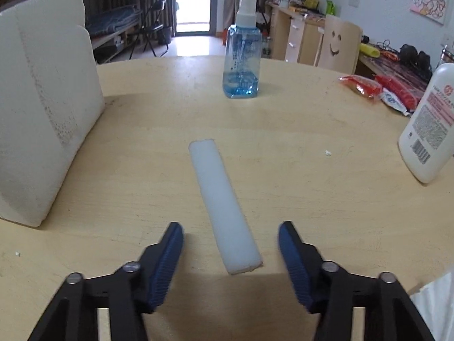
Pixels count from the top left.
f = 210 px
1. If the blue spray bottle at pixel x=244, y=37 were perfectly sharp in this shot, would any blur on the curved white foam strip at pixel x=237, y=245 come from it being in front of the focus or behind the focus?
in front of the focus
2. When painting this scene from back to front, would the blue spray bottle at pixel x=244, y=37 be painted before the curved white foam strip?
yes
